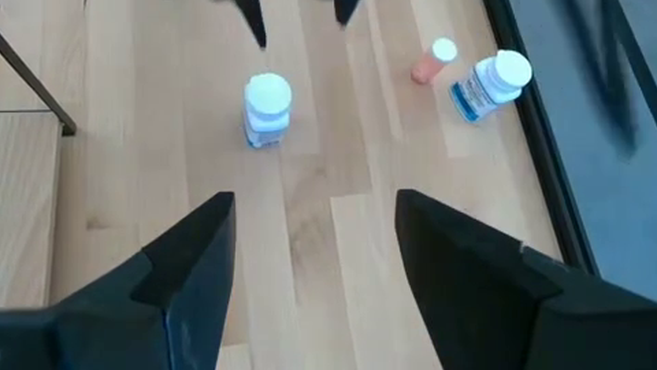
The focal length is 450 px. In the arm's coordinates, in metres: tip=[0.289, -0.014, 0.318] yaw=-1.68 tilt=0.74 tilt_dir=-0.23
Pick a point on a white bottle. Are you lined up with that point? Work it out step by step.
White bottle: pixel (490, 88)
Spot straight below the gripper: (251, 284)
Offset right in the image ≈ 0.233 m
Offset up in the image ≈ 0.186 m
Image right, in the arm's axes = (cos(yaw), sin(yaw)) = (cos(-1.68), sin(-1.68)) = (-0.109, -0.994)
Image up, in the arm's axes = (-sin(yaw), cos(yaw)) = (0.994, -0.109)
Move = offset right * image right + offset up * image up = 0.233 * (-0.109, -0.994) + 0.186 * (0.994, -0.109) = (0.159, -0.252) m
Target = tip + move = (0.289, -0.014) + (0.159, -0.252) = (0.448, -0.266) m
Length of the move = sqrt(0.159^2 + (-0.252)^2) = 0.298 m
Lined up (within 0.02 m)? 0.298 >= 0.02, so no
